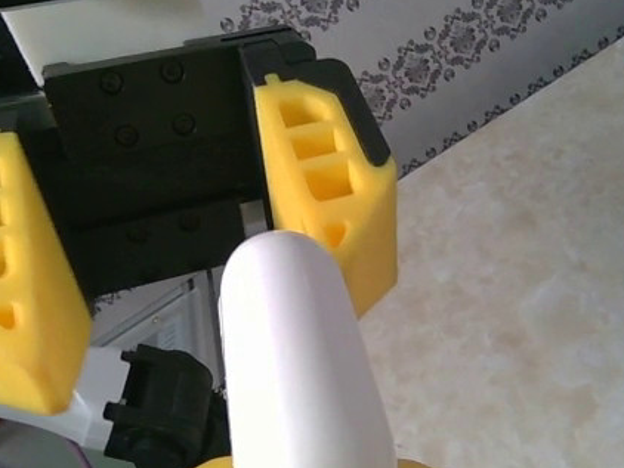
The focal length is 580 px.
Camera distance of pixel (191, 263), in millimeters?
178 millimeters
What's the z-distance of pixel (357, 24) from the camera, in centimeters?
64.4 centimeters
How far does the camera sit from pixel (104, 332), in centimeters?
77.7 centimeters
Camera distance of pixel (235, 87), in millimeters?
166 millimeters
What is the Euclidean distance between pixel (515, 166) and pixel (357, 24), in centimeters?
22.8 centimeters
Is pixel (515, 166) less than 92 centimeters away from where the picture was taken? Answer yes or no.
yes
